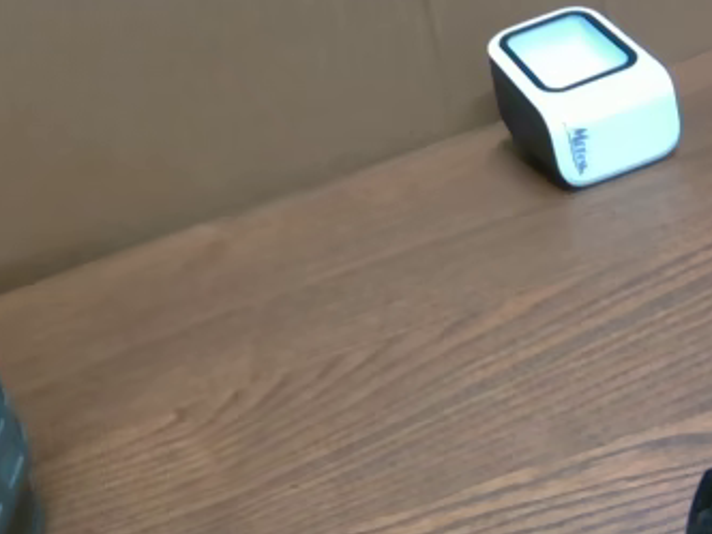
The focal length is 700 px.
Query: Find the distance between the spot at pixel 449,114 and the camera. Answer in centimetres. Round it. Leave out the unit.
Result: 61
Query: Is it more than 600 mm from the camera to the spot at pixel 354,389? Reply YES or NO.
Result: NO
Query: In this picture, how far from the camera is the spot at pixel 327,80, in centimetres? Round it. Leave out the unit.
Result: 58
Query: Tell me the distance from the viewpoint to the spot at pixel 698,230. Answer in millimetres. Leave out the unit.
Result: 407
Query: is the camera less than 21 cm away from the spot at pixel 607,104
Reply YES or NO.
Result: NO
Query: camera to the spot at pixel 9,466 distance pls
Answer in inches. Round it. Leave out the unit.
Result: 12
